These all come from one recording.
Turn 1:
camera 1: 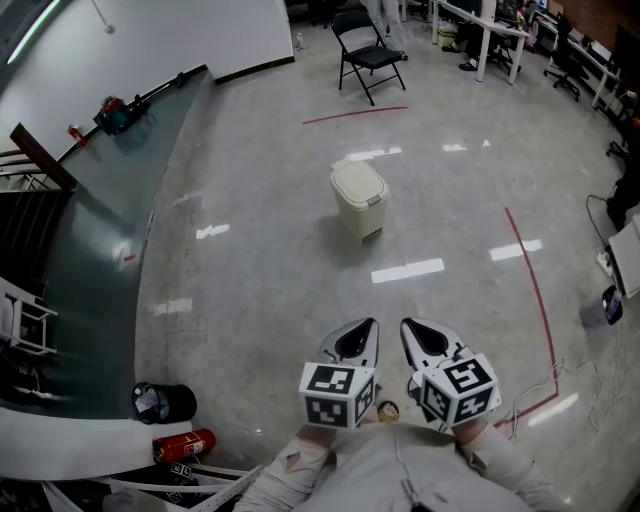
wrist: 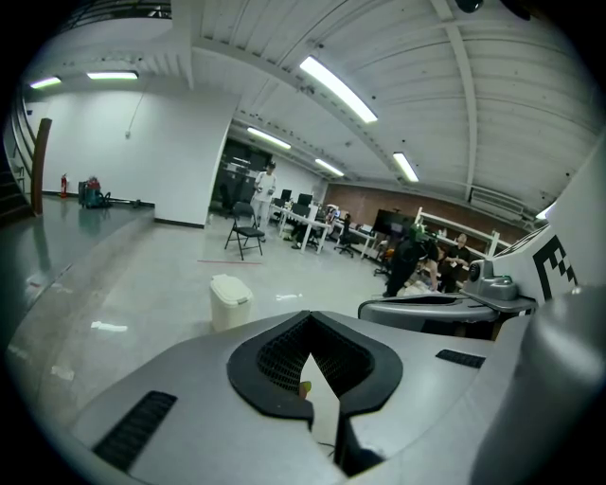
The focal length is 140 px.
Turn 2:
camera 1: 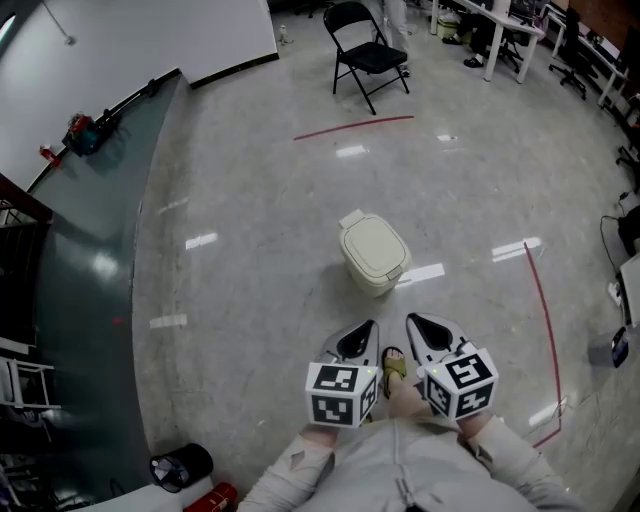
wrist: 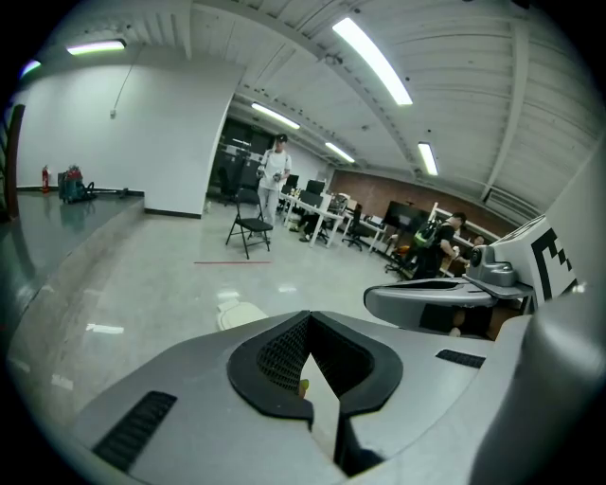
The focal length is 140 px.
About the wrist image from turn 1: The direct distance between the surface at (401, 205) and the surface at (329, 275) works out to 11.6 feet.
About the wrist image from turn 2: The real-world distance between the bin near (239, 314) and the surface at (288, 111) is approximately 13.1 feet.
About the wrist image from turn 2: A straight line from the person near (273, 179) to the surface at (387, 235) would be 12.1 feet long.
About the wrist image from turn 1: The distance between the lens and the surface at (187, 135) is 5.9 feet.
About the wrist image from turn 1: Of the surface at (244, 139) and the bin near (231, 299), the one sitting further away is the surface at (244, 139).
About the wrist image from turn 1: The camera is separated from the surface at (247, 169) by 15.5 feet.
